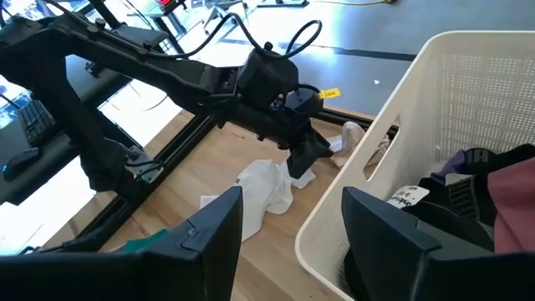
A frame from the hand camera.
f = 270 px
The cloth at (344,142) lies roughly 41 centimetres from the fingertips.
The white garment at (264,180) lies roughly 39 centimetres from the fingertips.
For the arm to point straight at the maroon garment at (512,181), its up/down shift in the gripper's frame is 6 centimetres down.
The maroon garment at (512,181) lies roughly 26 centimetres from the fingertips.
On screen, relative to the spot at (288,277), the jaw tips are higher.
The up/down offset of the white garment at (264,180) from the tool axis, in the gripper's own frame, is 17 centimetres down.
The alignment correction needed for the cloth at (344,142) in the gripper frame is 12 centimetres right and 11 centimetres down.
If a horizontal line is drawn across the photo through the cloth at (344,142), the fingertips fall below it.
